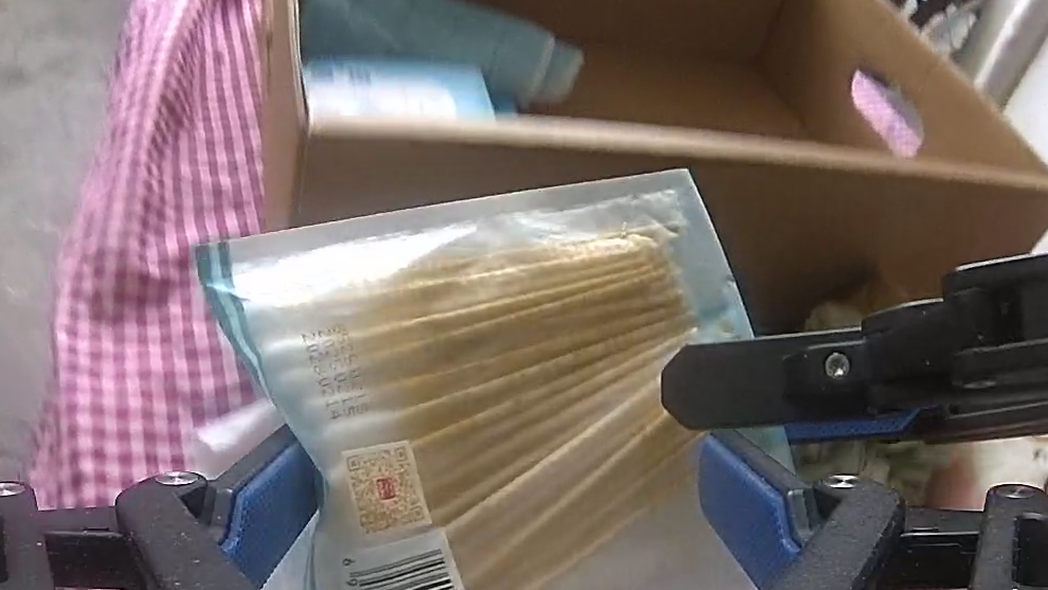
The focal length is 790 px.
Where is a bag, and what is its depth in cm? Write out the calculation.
Position in the image: (503, 371)
Edges: (446, 204), (562, 573)
Apparent span = √((562 - 446)² + (573 - 204)²) = 387 px
Actual span ≈ 6.9 cm
Depth = focal length × actual span / apparent span = 790 × 6.9 / 387 = 14.1 cm
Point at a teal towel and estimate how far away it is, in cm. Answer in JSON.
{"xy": [403, 20], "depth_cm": 39.6}
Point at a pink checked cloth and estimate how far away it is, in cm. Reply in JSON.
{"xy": [152, 234], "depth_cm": 30.2}
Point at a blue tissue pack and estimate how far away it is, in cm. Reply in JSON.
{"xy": [393, 93], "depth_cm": 36.4}
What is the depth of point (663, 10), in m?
0.509
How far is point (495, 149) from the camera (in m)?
0.210
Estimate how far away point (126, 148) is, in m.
0.314
